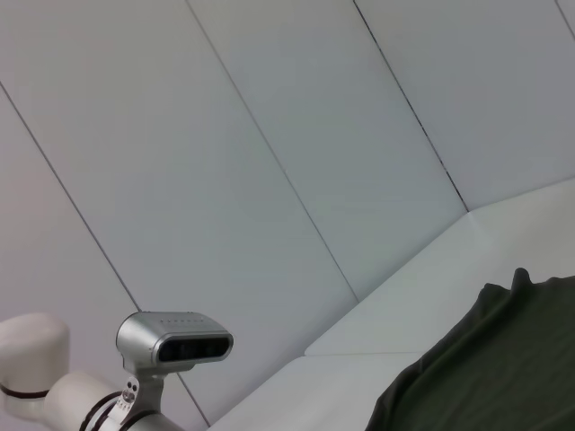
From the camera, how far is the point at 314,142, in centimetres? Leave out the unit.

113.8

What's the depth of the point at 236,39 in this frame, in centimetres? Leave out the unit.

109.1

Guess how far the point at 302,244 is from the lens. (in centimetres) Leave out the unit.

108.4

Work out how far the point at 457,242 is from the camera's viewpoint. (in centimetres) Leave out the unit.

109.4

